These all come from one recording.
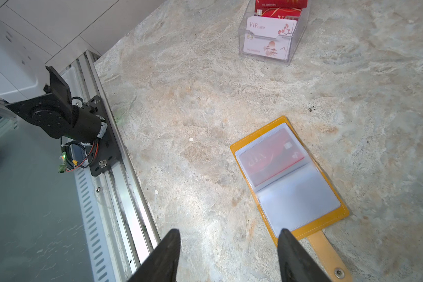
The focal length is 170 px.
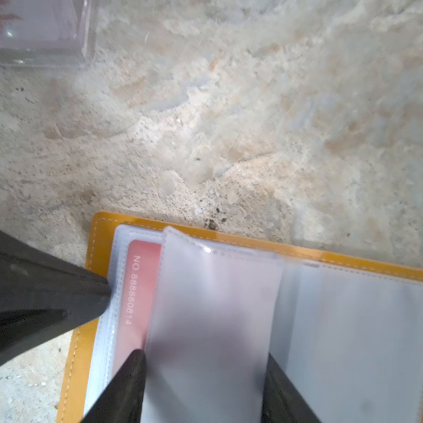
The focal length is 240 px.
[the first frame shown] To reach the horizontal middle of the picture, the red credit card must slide left.
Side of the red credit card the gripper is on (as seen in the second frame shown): right
